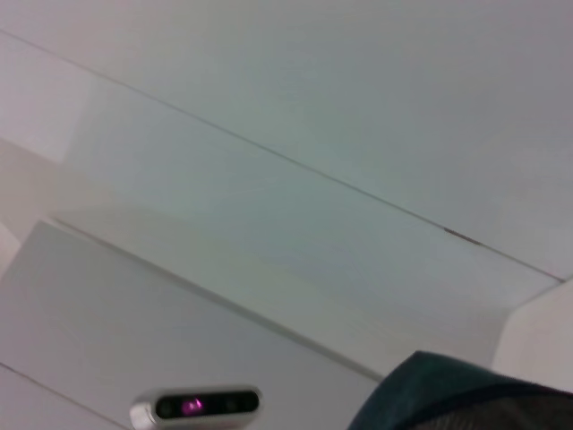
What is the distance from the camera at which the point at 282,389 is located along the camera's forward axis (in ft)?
4.574

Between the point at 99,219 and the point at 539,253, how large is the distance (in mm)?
1008

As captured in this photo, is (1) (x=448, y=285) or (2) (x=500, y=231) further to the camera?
(1) (x=448, y=285)

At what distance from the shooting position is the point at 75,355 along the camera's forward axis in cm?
142.1

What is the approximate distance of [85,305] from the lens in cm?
145.3

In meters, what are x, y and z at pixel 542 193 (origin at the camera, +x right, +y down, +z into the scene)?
(0.234, -0.022, 0.513)

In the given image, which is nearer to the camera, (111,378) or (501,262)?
(501,262)

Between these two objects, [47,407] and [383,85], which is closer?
[383,85]

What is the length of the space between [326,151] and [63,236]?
3.676ft

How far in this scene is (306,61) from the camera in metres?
0.494

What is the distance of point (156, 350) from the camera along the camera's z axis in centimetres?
142.4

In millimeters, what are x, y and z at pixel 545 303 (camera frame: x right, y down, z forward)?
(305, 104, 659)

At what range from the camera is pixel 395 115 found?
19.91 inches

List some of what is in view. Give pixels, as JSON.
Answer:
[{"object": "bag", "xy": [465, 394]}]

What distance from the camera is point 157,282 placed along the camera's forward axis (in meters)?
1.465

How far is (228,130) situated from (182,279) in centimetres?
87.9

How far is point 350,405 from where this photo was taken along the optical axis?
4.525 ft

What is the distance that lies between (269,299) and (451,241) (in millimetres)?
665
